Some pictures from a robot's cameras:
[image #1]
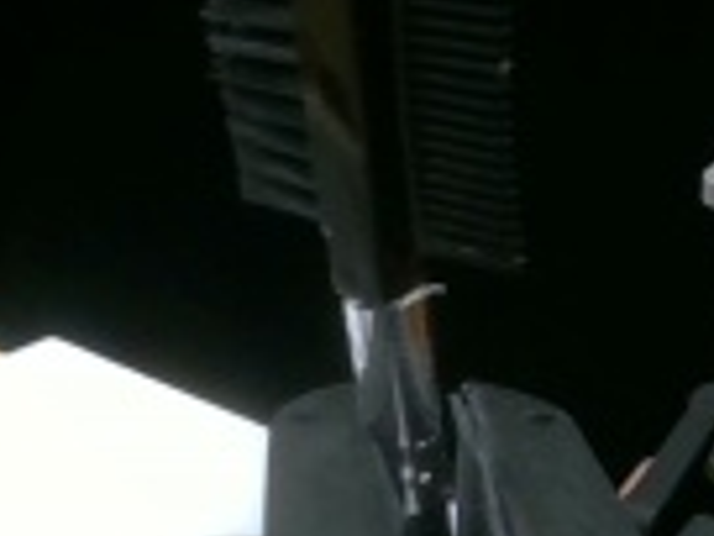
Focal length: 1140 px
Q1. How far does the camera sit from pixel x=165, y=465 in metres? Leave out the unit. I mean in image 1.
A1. 0.48

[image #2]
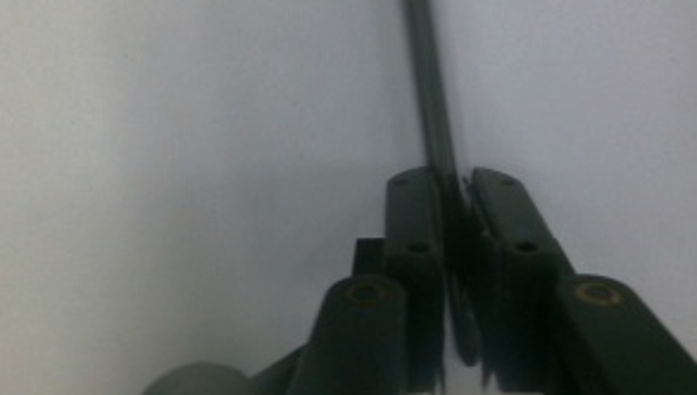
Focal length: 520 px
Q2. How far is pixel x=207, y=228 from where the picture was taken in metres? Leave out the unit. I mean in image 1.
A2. 1.26

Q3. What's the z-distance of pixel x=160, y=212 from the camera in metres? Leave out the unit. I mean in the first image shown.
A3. 1.29

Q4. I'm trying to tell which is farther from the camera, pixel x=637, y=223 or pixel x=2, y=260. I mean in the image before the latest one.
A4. pixel x=2, y=260

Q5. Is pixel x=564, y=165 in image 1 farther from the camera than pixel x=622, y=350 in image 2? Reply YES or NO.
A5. YES

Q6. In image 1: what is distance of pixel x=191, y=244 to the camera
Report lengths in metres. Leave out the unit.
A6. 1.28

